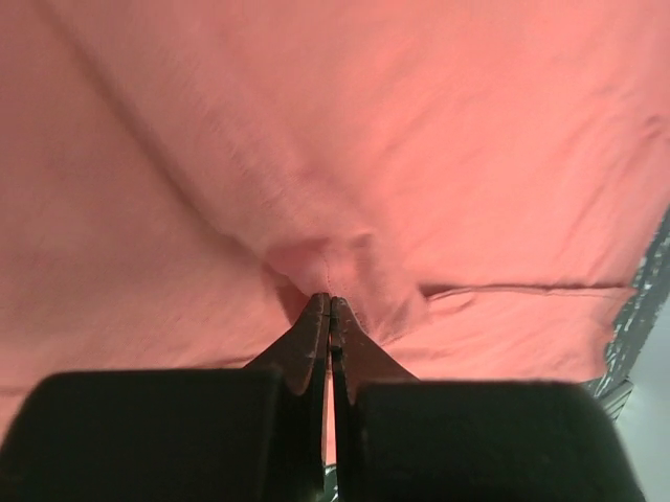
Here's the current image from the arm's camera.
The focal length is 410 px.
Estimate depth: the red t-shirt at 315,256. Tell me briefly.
The red t-shirt at 315,256 is at a depth of 172mm.
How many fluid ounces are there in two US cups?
Two US cups make 16 US fluid ounces.
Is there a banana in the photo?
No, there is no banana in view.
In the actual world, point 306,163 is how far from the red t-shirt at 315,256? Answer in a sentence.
The red t-shirt at 315,256 lies at a distance from point 306,163 of about 39mm.
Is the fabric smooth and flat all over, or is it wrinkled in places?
The fabric is wrinkled and bunched up in places.
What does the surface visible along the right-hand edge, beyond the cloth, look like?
A speckled grey surface
